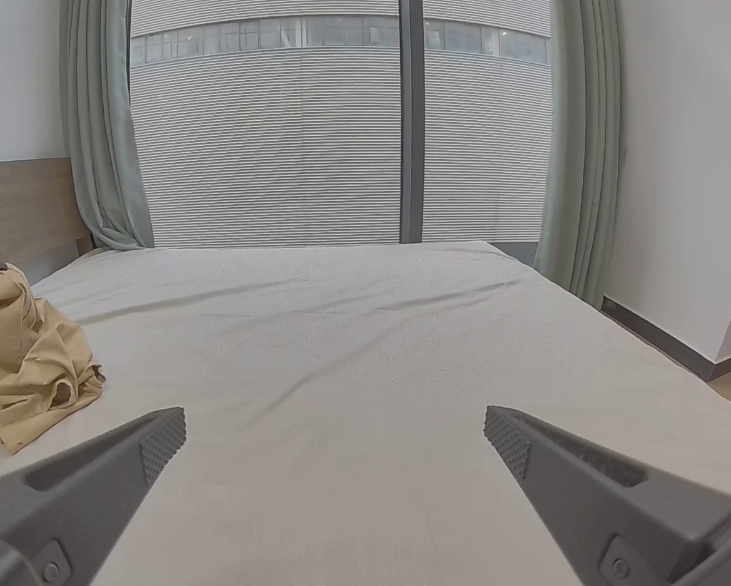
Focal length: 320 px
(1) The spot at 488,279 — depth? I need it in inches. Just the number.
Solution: 41.9
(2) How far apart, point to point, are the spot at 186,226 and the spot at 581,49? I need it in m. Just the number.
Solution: 2.152
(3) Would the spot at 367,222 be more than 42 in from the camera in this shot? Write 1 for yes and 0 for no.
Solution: 1
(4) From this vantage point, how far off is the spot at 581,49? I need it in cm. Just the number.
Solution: 114.0
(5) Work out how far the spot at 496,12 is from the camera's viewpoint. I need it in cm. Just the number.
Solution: 117.5
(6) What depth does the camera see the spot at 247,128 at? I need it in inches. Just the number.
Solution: 52.3
